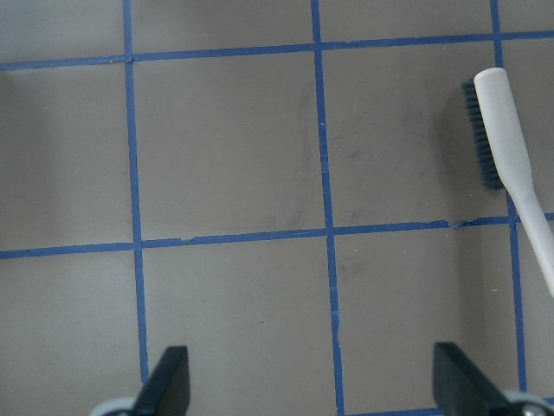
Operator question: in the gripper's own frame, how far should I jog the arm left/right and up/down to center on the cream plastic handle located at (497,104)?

right by 24.2 cm, up by 15.0 cm

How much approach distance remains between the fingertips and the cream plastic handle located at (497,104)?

roughly 32.0 cm

